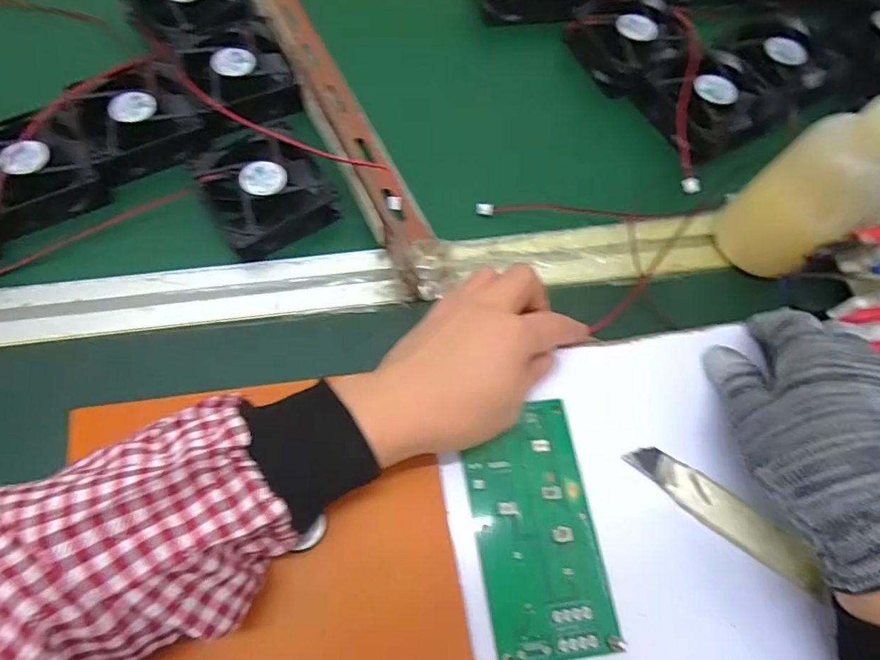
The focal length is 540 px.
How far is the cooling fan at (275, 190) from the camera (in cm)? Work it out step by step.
Edges: (229, 138), (287, 247)
True size ≈ 8.6 cm
Size in pixels = √((287 - 229)² + (247 - 138)²) = 123 px
Distance from the camera = focal length × true size / size in pixels = 540 × 8.6 / 123 = 37.8 cm
